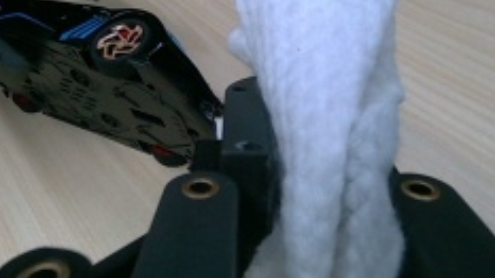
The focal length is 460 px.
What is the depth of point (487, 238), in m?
0.062
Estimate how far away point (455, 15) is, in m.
0.219
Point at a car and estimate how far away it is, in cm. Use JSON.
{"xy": [96, 71], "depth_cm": 15.9}
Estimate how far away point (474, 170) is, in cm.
16.5
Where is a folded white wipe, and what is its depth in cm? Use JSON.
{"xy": [319, 7], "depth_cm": 8.6}
